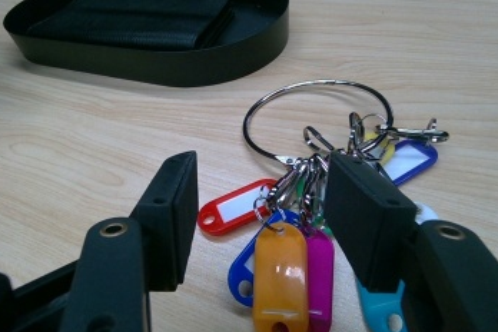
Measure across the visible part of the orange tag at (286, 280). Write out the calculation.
Actual size ≈ 2.0 cm
Edges: (255, 280), (306, 280)
Size in the image = 306 − 255 = 51 px
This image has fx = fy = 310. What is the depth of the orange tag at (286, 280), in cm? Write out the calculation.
Depth = focal length × actual size / size in the image = 310 × 2.0 / 51 = 12.2 cm
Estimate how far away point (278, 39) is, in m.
0.250
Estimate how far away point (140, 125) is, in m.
0.220
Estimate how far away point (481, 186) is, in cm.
15.7
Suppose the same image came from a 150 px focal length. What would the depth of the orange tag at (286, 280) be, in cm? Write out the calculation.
Depth = focal length × actual size / size in the image = 150 × 2.0 / 51 = 5.9 cm
